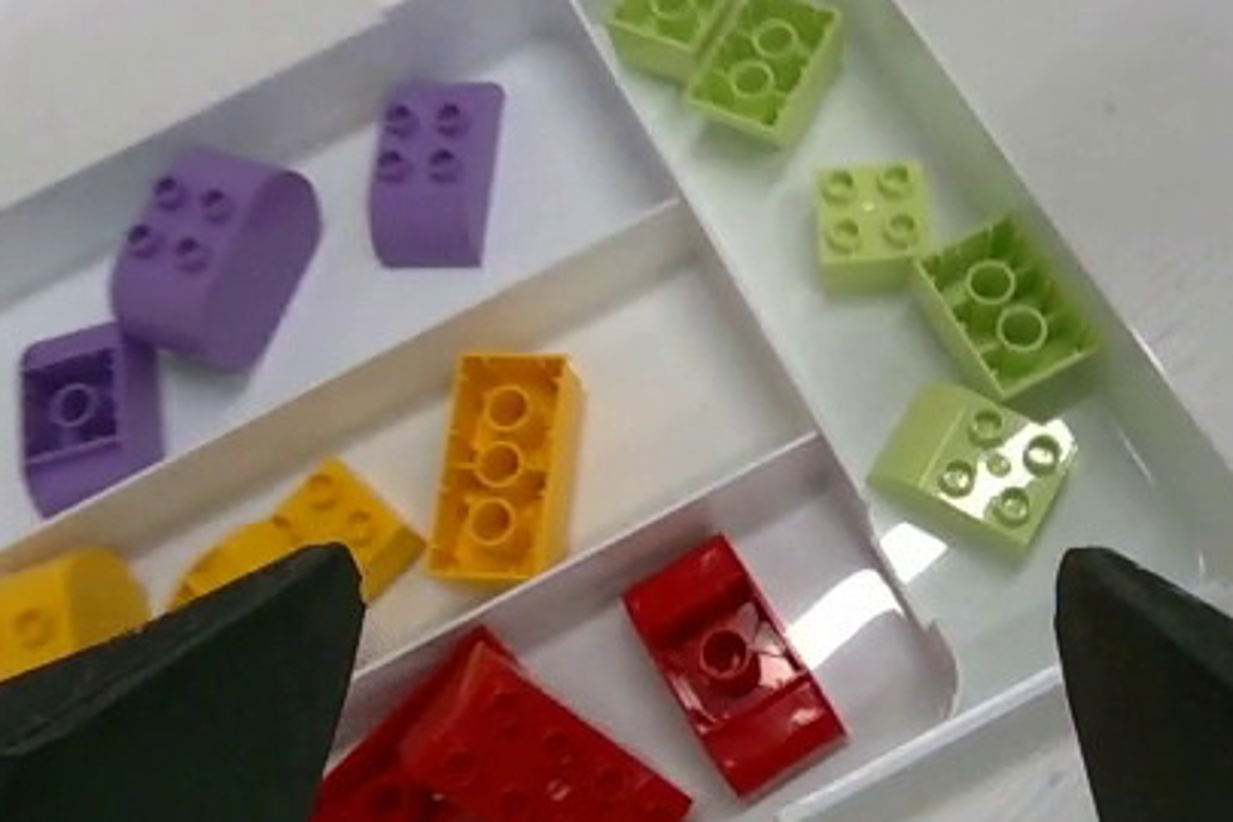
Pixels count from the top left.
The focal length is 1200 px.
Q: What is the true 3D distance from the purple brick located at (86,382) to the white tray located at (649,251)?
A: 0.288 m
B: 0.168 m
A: B: 0.168 m
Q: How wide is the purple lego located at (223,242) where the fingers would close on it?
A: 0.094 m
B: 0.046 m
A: B: 0.046 m
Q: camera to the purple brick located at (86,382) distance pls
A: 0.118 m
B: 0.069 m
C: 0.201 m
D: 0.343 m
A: D: 0.343 m
